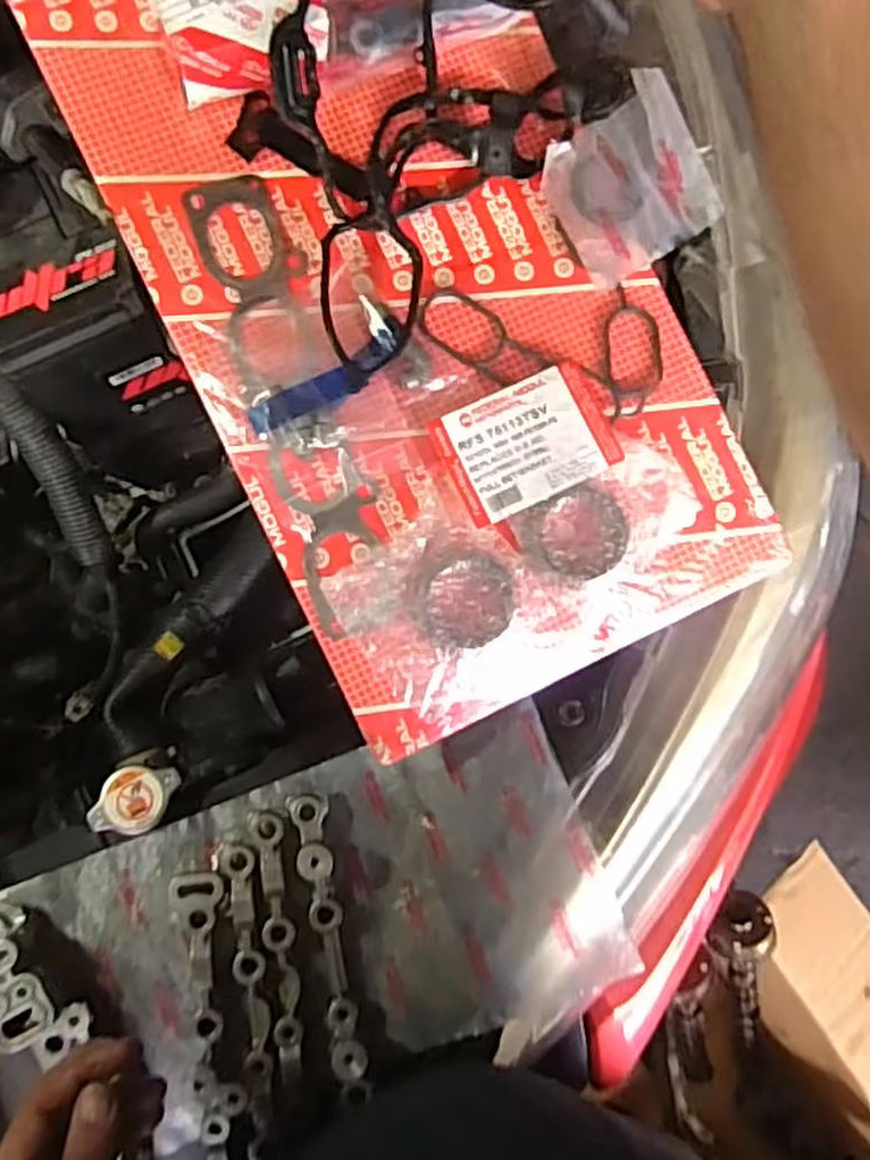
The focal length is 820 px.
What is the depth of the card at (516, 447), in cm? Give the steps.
Edges: (452, 478), (596, 410)
True size ≈ 9.4 cm
Size in the image = √((596 - 452)² + (478 - 410)²) = 159 px
Distance = focal length × true size / size in the image = 820 × 9.4 / 159 = 48.5 cm
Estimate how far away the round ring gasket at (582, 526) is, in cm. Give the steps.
Edges: (584, 484), (584, 579)
True size ≈ 5.6 cm
Size in the image = 579 - 484 = 95 px
Distance = focal length × true size / size in the image = 820 × 5.6 / 95 = 48.3 cm
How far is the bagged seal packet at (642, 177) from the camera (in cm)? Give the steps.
Edges: (631, 72), (718, 219)
True size ≈ 10.3 cm
Size in the image = √((718 - 631)² + (219 - 72)²) = 171 px
Distance = focal length × true size / size in the image = 820 × 10.3 / 171 = 49.4 cm
